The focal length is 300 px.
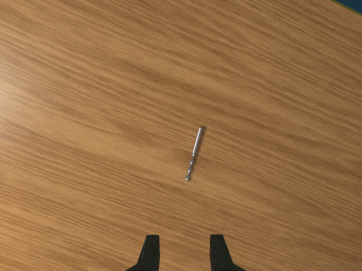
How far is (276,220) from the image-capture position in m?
0.277

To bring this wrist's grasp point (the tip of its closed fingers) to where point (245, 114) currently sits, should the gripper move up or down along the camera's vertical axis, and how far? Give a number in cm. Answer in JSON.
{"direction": "up", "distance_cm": 7.2}

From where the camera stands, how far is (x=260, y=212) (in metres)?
0.274

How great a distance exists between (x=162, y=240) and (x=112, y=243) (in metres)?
0.048

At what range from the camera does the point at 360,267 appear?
0.965 feet

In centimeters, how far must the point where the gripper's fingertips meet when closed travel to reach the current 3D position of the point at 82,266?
19.7

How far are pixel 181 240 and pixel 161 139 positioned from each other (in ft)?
0.345

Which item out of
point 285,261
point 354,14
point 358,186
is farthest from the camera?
point 285,261

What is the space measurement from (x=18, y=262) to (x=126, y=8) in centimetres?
26.5

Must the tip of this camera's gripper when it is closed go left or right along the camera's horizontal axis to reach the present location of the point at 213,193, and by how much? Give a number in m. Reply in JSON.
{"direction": "right", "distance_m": 0.028}

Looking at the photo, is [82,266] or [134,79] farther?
[82,266]

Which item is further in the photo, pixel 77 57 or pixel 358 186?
pixel 358 186

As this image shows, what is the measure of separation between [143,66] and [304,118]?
0.451 feet

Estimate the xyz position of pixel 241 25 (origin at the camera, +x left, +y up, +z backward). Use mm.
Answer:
(-45, 82, -220)

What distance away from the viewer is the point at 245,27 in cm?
22.1

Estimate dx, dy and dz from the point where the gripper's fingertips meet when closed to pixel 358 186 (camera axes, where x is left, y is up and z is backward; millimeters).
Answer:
(-156, 9, -118)

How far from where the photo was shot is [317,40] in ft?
0.732

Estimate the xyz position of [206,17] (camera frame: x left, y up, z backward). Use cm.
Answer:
(-1.9, 8.7, -21.8)

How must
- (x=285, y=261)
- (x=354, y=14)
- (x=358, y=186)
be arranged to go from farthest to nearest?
1. (x=285, y=261)
2. (x=358, y=186)
3. (x=354, y=14)

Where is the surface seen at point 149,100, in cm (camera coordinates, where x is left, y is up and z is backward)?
(2.5, 2.9, -23.9)

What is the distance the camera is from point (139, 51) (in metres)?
0.227

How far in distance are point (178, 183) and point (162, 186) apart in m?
0.015

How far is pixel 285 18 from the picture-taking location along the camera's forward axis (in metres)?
0.218

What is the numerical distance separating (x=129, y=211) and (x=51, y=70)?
14.0 centimetres

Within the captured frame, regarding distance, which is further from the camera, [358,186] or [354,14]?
[358,186]

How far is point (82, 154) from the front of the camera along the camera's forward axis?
10.07 inches

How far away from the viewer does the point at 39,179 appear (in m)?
0.264
